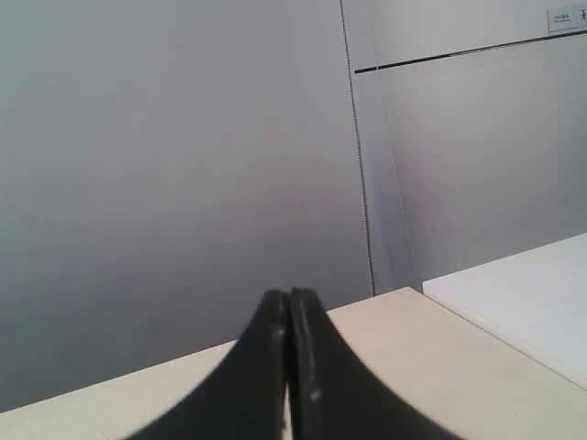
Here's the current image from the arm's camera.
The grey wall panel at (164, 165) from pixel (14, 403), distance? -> 541mm.
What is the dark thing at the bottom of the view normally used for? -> Gripping and picking things up
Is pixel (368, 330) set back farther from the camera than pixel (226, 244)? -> No.
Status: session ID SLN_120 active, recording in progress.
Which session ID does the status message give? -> The session ID is SLN_120.
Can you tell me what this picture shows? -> A dark, blurry gripper reaches over a bare, pale beige surface, with plain grey panels standing behind it and a white surface off to the right.
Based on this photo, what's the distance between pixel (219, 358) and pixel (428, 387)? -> 292mm.
